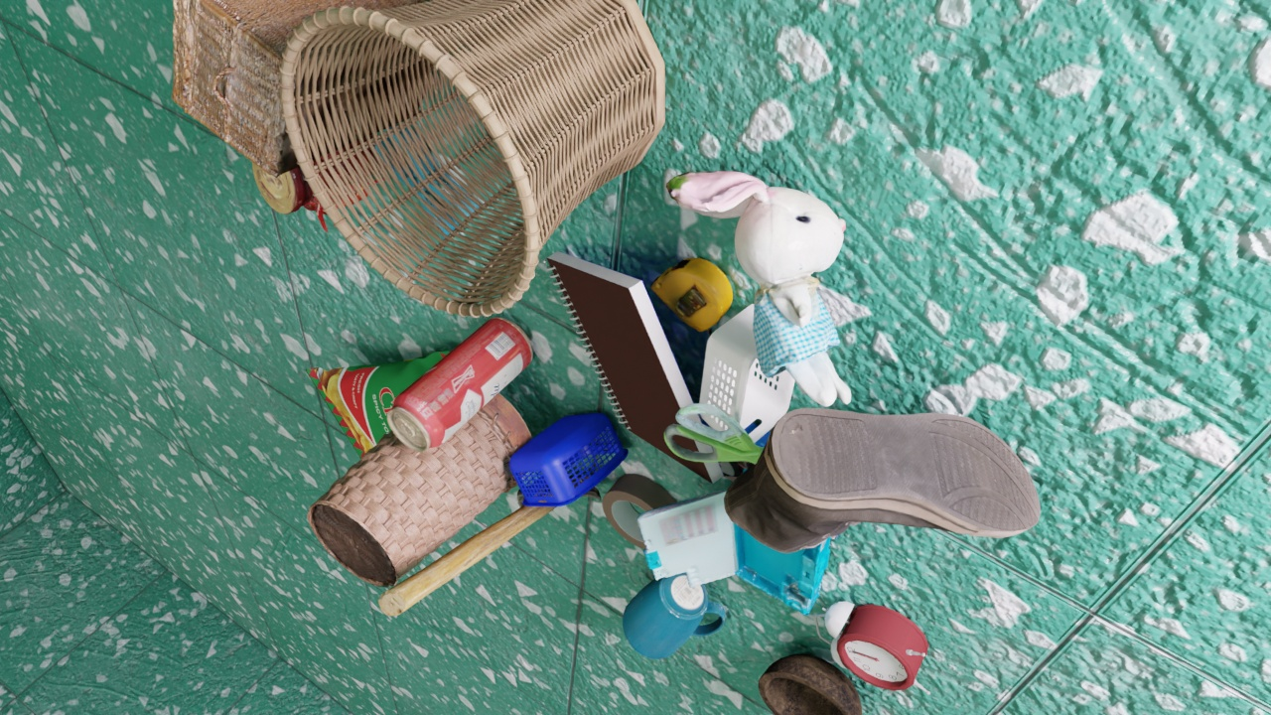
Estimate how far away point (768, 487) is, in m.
0.834
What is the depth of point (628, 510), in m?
1.035
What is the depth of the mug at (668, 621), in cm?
110.6
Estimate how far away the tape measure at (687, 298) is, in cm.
78.7
